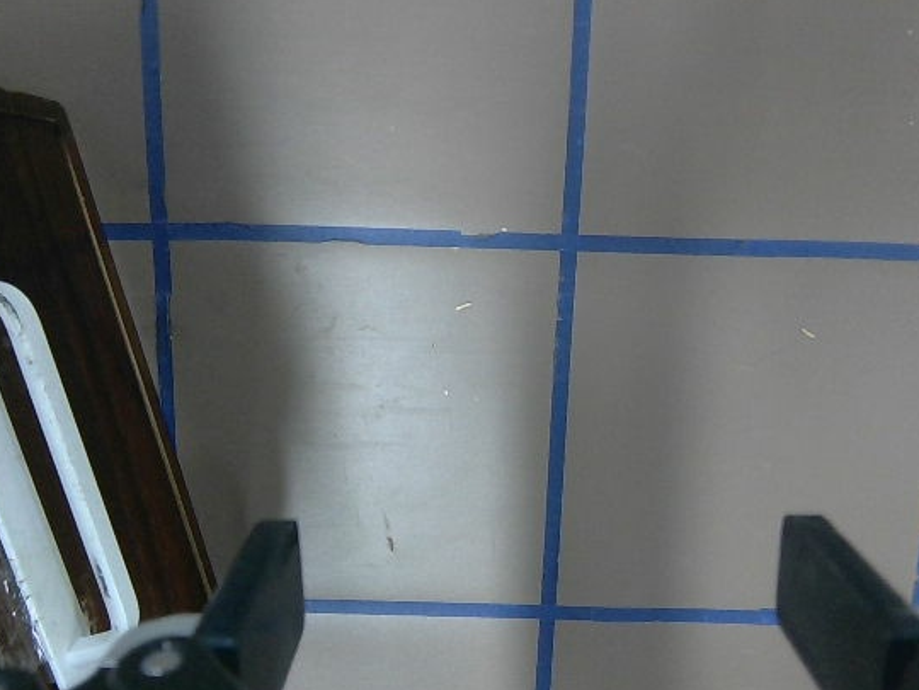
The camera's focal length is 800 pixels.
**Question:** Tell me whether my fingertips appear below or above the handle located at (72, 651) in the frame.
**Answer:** Above

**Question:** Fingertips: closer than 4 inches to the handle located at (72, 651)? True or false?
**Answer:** False

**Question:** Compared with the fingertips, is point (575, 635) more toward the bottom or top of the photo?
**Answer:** Bottom

